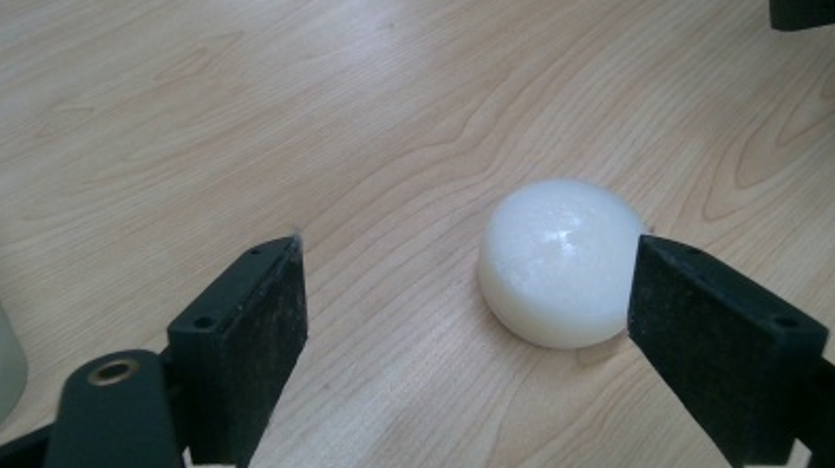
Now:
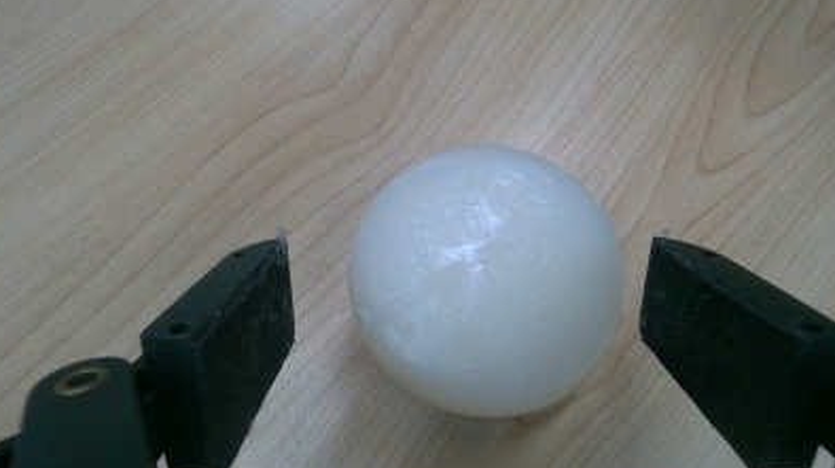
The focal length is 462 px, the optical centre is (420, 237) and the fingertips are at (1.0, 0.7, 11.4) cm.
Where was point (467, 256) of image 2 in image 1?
[560, 237]
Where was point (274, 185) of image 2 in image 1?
[411, 199]
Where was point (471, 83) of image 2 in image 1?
[548, 148]
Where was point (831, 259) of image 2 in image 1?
[793, 282]
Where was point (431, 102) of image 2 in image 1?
[521, 157]
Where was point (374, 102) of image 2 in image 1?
[481, 153]
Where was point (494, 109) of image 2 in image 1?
[564, 165]
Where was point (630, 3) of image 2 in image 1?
[658, 108]
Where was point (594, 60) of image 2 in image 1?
[632, 142]
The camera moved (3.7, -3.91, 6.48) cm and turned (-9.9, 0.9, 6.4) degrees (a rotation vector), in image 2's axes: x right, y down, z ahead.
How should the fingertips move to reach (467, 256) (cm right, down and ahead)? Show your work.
In image 1: (560, 237)
Lens distortion: small
Without the rotation = (560, 237) rotated by (9.9, -0.9, -6.4) degrees = (549, 141)
Disparity in y = 141 - 256 = -115 px
Pixels from centre = 141 - 237 = -96 px
Depth = (focal length * move down - pixels from centre * move ahead) / disparity = (462 * (-3.91) - (-96) * 6.48) / (-115) = (-1806.42 - (-622.08)) / (-115) = -1184.34 / (-115) = 10.3 cm
Right of the camera = (x - centre x) * depth / focal length = (467 - 420) * 10.3 / 462 = 1.0 cm
Down from the camera = (y - centre y) * depth / focal length = (256 - 237) * 10.3 / 462 = 0.4 cm
Offset = (right, down, depth) - fingertips = (1.0, 0.4, 10.3) - (1.0, 0.7, 11.4) = (0.0, -0.3, -1.1) cm
Between the fingers? yes
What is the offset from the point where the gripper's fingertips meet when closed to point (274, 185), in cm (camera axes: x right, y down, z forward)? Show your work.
In image 1: (411, 199)
Lens distortion: small
Without the rotation = (411, 199) rotated by (9.9, -0.9, -6.4) degrees = (394, 118)
Disparity in x = 394 - 274 = 120 px
Pixels from centre = 394 - 420 = -26 px
Depth = (focal length * move right - pixels from centre * move ahead) / disparity = (462 * 3.7 - (-26) * 6.48) / 120 = (1709.4 - (-168.48)) / 120 = 1877.88 / 120 = 15.6 cm
Right of the camera = (x - centre x) * depth / focal length = (274 - 420) * 15.6 / 462 = -4.9 cm
Down from the camera = (y - centre y) * depth / focal length = (185 - 237) * 15.6 / 462 = -1.8 cm
Offset = (right, down, depth) - fingertips = (-4.9, -1.8, 15.6) - (1.0, 0.7, 11.4) = (-5.9, -2.5, 4.2) cm
Between the fingers? no
